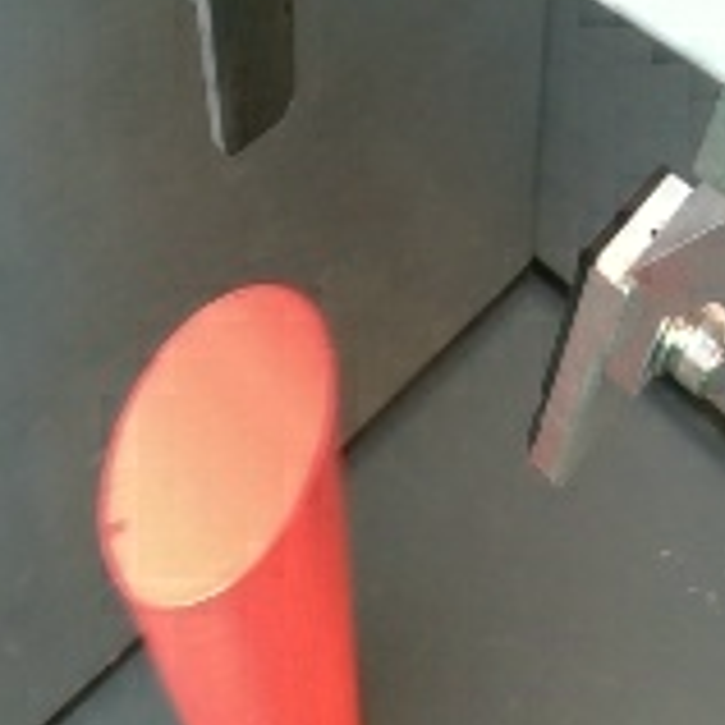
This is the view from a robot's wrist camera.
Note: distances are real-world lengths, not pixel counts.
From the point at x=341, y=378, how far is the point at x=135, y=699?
123 millimeters
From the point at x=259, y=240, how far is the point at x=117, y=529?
178 millimeters
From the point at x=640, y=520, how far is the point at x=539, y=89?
163 millimeters
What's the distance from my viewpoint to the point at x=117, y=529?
114 millimeters
